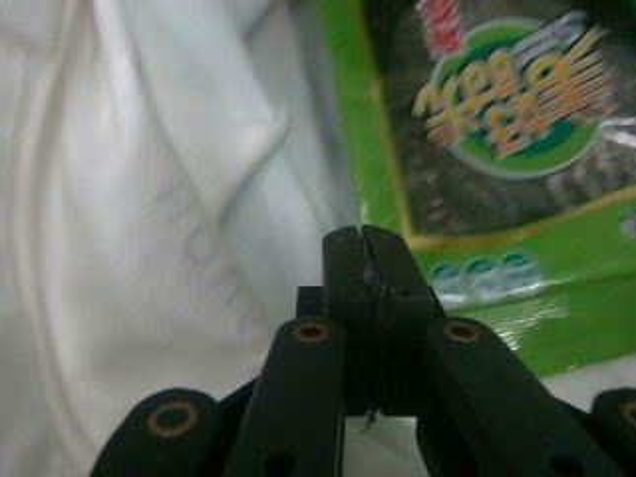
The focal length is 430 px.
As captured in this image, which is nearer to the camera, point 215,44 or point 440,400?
point 440,400

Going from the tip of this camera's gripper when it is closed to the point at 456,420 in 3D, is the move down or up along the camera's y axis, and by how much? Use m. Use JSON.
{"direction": "down", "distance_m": 0.018}

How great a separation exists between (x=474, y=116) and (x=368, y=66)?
0.116 ft

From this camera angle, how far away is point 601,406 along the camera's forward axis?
0.057 m

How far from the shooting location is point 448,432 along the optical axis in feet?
0.214

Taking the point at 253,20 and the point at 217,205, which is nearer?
the point at 217,205

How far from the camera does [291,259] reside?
0.426ft

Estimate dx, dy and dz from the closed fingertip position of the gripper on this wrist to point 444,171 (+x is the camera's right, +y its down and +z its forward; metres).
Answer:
(0.026, -0.026, 0.012)

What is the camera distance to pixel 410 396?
8.0 centimetres

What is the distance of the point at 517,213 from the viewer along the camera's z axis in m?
0.120

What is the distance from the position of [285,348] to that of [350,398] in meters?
0.022

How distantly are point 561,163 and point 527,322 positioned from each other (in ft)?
0.153

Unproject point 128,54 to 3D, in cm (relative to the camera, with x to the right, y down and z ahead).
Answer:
(-4.5, -4.4, 10.4)

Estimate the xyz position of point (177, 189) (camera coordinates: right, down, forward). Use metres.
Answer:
(-0.034, -0.012, 0.106)

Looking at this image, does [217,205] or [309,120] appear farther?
[309,120]

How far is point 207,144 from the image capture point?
0.375 feet

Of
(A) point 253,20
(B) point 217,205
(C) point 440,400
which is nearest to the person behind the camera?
(C) point 440,400

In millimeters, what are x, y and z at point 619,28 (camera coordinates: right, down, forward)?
(90, -63, 127)

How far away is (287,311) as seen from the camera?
0.126 meters

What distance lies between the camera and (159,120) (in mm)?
104

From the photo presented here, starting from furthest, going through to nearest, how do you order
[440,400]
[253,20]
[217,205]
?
[253,20], [217,205], [440,400]

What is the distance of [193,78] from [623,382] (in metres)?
0.151

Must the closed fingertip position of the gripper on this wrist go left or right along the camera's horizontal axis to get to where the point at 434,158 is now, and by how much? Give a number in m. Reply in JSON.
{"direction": "right", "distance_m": 0.024}

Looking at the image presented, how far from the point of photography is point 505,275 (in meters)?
0.114

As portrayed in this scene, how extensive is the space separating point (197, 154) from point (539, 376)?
0.113 metres

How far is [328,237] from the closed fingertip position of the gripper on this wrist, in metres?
0.011

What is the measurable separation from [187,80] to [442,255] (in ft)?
0.274
